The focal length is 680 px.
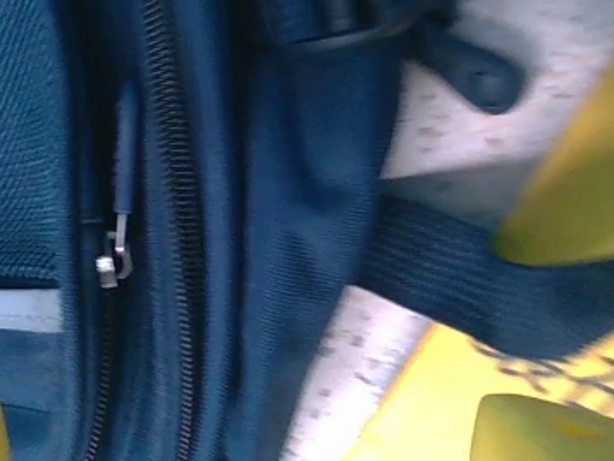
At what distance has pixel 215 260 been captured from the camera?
0.14 meters

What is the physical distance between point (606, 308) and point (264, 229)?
0.06 metres

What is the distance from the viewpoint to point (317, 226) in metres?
0.14

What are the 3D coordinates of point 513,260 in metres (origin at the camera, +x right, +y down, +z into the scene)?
(0.042, 0.006, 0.145)

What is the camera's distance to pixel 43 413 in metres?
0.15

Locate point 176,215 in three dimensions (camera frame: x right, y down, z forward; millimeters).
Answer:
(-27, -3, 139)

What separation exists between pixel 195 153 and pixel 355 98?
0.113 feet

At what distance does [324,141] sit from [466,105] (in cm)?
3.8

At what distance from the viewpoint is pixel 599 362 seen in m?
0.14

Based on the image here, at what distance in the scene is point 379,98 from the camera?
0.429 feet

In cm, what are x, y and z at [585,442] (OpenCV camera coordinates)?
(3.0, 2.3, 8.0)

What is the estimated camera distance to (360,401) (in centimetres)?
18.1

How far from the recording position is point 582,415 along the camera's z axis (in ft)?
0.29

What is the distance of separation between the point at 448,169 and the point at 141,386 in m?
0.09

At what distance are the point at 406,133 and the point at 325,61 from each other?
1.46 inches

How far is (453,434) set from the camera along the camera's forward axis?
16.0 centimetres

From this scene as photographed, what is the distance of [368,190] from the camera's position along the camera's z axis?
5.33 inches
